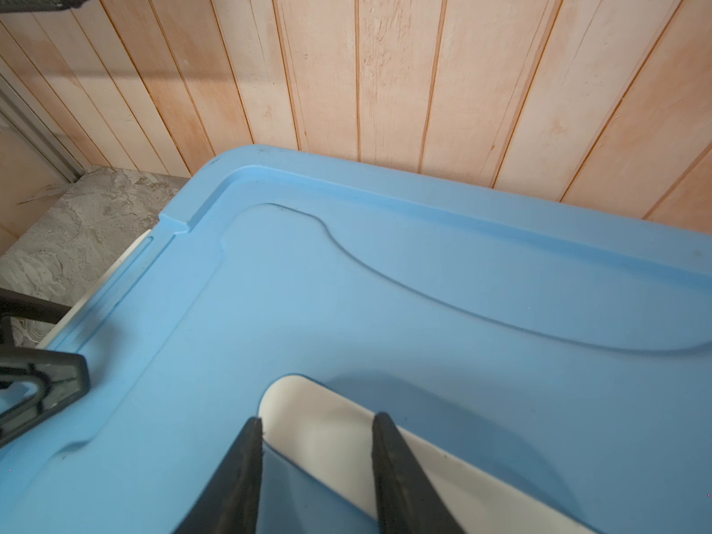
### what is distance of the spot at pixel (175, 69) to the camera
0.32 m

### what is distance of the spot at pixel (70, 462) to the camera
0.09 m

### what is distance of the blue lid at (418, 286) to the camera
0.13 m

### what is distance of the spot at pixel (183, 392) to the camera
0.11 m

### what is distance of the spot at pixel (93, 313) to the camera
0.13 m

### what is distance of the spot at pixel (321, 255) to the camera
0.14 m

